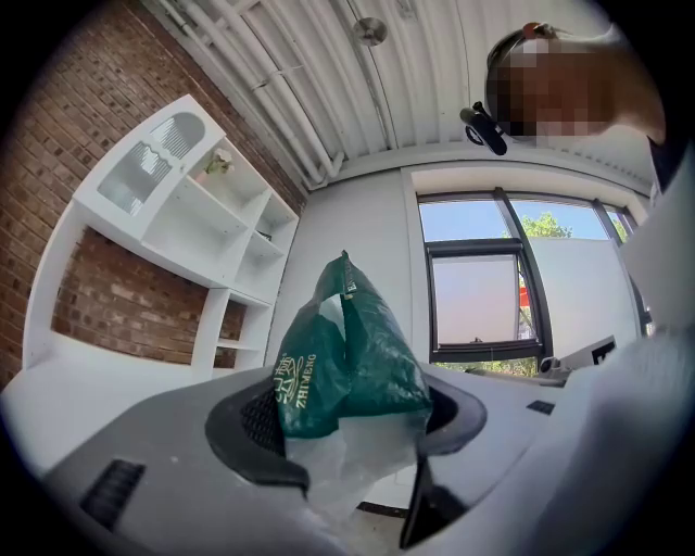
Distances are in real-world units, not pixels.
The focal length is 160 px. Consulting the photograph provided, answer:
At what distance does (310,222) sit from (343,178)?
631mm

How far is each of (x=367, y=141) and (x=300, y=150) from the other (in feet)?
2.406

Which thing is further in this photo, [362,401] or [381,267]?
[381,267]

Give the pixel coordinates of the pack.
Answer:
(349, 364)

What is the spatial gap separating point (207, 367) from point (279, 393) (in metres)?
0.818

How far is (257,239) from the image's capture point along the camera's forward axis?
2.848ft

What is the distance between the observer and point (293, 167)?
1397 mm

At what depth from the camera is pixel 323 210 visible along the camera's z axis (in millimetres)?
1638

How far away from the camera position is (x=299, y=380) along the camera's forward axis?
69 millimetres

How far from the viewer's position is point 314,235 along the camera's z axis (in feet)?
4.999

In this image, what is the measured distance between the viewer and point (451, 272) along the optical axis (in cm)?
126.0

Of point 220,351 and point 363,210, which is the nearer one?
point 220,351

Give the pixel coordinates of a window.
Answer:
(479, 293)

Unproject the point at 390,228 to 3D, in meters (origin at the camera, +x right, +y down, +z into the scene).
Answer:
(0.332, -0.386, 1.233)

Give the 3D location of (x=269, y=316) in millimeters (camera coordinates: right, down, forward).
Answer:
(-452, 226, 881)

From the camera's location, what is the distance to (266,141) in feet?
3.767

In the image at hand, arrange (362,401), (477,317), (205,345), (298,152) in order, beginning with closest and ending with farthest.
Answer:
(362,401) → (205,345) → (477,317) → (298,152)

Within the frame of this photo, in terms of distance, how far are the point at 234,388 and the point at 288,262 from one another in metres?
1.541

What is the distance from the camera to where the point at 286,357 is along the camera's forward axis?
80 millimetres
